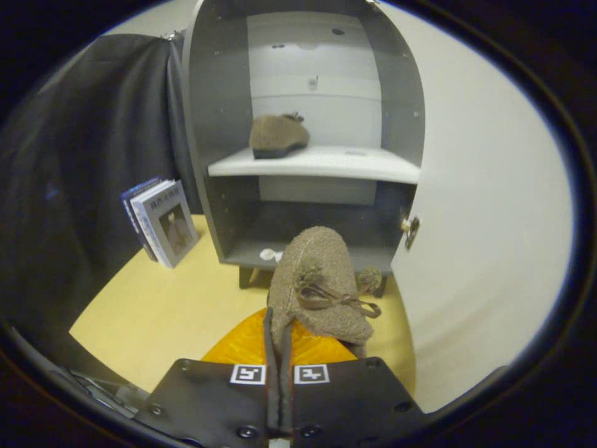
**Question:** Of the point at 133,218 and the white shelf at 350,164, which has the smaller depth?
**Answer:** white shelf at 350,164

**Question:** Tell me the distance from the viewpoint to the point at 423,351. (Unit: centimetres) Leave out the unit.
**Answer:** 18.3

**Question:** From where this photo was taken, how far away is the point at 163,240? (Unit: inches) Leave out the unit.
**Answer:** 19.3

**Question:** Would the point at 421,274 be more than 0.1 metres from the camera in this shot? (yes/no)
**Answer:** yes

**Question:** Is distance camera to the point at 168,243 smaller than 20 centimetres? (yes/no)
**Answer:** no

